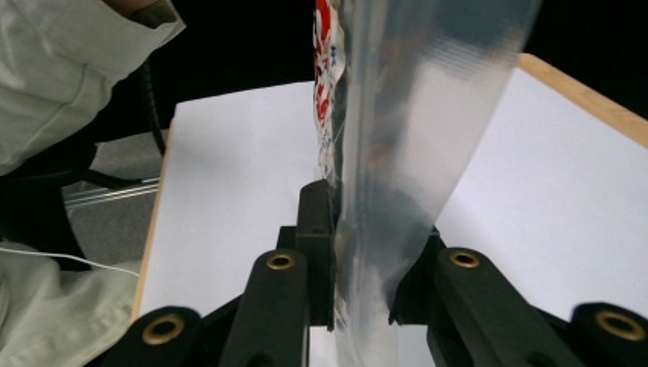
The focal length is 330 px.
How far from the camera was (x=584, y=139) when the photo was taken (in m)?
0.360

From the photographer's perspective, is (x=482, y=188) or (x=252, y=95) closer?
(x=482, y=188)

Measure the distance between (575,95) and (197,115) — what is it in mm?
500

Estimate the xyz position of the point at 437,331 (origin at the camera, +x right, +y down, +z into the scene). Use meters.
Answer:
(0.025, 0.033, 0.073)

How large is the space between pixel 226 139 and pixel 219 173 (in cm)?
6.0

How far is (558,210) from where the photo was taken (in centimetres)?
29.5

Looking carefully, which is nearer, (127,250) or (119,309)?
(119,309)

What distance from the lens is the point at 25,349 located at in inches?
11.56

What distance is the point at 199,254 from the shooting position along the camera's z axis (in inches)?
11.24

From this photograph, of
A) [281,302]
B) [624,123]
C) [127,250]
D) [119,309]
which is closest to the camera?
[281,302]

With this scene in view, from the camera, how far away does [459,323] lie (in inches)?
2.37

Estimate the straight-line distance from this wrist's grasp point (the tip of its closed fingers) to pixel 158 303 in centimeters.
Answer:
21.5

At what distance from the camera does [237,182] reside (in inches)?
13.65

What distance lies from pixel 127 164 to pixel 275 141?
1.600 meters

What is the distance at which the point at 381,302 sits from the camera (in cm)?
7.9

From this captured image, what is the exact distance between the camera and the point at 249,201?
0.327 metres

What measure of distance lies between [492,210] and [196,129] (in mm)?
351

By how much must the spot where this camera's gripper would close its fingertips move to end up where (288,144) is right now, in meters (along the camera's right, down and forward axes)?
(-0.050, -0.052, 0.276)

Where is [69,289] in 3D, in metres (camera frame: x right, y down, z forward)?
(-0.268, 0.112, 0.347)

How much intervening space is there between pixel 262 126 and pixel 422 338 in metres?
0.298

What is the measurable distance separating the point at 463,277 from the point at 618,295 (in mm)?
258

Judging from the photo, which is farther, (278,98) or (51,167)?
(278,98)

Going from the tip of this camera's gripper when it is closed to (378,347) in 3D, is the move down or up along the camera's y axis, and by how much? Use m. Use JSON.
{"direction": "down", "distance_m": 0.037}

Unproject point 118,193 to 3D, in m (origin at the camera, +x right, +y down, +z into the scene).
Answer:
(-0.954, 0.048, 1.537)

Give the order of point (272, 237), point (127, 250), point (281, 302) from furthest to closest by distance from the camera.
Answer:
point (127, 250) → point (272, 237) → point (281, 302)

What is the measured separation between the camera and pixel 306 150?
14.82 inches

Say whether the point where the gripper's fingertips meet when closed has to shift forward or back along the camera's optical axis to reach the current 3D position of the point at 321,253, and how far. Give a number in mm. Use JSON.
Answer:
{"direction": "back", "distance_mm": 34}
